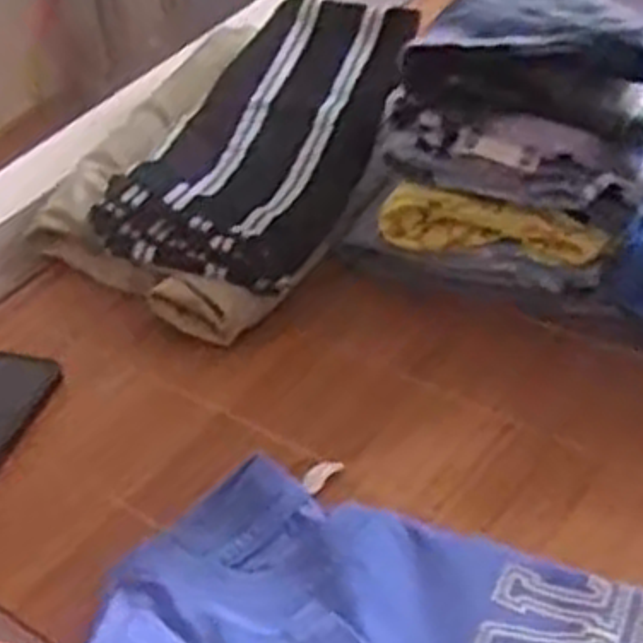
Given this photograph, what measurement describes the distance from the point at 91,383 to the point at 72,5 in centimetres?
101.4

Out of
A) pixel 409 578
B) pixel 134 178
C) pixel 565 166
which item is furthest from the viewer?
pixel 134 178

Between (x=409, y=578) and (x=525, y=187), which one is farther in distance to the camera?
(x=525, y=187)

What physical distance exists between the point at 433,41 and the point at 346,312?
163mm

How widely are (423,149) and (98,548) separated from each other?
0.24m

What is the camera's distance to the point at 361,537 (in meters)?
0.52

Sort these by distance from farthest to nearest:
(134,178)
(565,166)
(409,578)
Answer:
(134,178) → (565,166) → (409,578)

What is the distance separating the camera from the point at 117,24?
5.033 ft

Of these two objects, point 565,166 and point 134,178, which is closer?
point 565,166

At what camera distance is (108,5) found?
1.51 m

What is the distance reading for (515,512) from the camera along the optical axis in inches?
21.34

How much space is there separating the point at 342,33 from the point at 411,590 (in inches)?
15.02

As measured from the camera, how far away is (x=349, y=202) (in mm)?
686

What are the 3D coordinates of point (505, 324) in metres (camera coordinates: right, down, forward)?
(0.094, 0.001, 0.625)

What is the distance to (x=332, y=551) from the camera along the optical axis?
1.685 ft

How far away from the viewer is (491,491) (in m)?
0.55

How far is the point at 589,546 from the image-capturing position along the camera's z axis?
20.64 inches

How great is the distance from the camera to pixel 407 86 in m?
0.57

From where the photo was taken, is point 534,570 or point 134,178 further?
point 134,178

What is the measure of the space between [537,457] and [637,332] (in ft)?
0.33

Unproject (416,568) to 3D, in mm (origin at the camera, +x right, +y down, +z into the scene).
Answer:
(39, 103, 509)

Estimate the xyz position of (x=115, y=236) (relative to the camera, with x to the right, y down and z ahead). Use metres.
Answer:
(-0.113, -0.047, 0.660)

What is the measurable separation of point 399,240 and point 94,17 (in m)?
1.01
